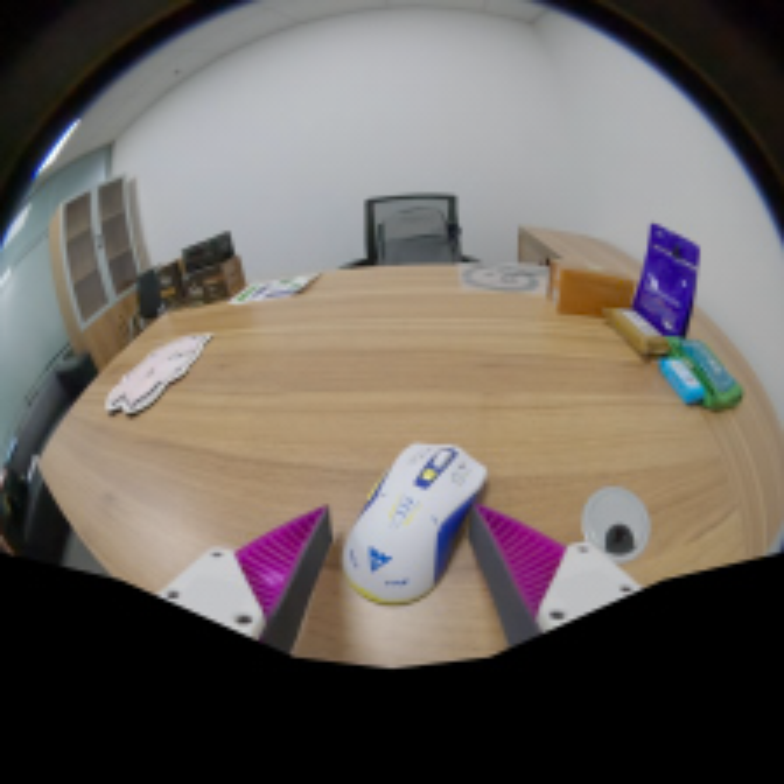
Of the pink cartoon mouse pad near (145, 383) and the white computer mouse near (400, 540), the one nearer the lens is the white computer mouse.
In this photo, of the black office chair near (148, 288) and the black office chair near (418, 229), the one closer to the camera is the black office chair near (418, 229).
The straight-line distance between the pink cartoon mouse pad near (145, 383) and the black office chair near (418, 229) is one hundred thirteen centimetres.
